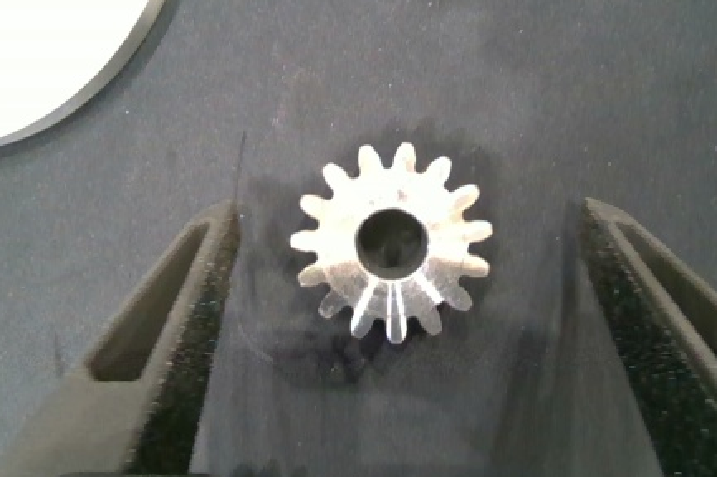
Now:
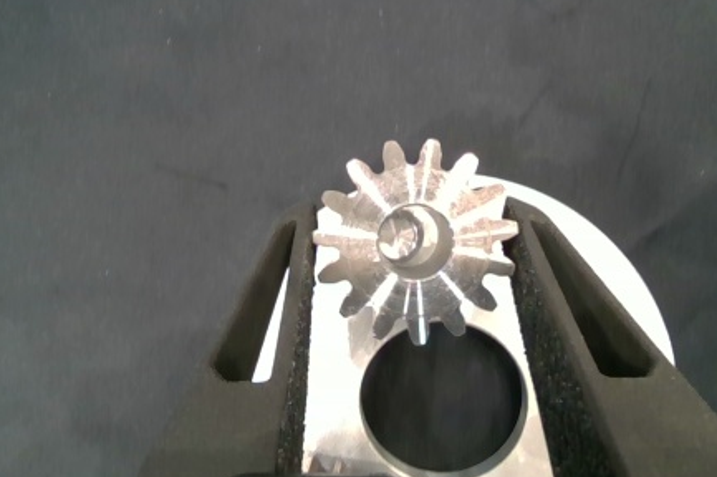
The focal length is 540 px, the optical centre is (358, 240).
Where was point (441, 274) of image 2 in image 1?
moved
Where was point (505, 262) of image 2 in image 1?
on the gripper
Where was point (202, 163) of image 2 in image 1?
out of view
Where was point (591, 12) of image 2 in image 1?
out of view
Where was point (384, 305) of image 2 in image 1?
moved
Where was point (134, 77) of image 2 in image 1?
out of view
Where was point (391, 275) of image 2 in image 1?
moved
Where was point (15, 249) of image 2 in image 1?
out of view
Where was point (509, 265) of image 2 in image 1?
on the gripper
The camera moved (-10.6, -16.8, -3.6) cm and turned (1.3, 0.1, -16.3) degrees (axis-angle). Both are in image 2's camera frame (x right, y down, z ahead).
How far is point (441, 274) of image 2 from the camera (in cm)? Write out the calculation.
Match in image 1: it moved, so can't triangulate
Depth by eye ≈ 10.7 cm
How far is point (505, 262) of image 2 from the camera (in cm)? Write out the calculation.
Match in image 1: it moves with the camera, so can't triangulate
Depth by eye ≈ 10.7 cm
